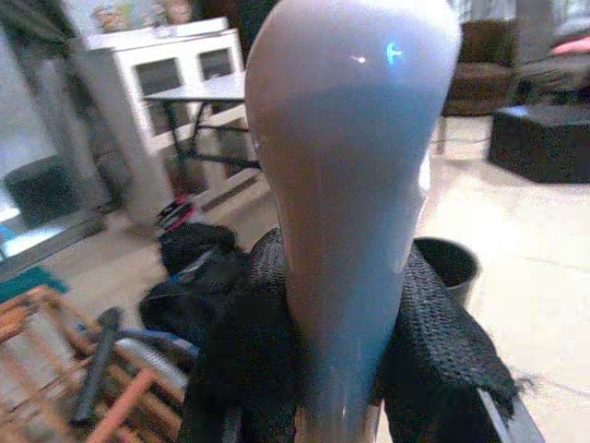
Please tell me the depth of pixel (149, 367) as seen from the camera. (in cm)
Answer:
53.6 centimeters
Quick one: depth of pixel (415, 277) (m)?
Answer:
0.069 meters
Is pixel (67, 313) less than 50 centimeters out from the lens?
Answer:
nope
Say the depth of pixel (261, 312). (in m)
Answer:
0.060 meters
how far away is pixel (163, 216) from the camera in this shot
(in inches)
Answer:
45.7 inches
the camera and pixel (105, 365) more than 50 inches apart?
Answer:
nope
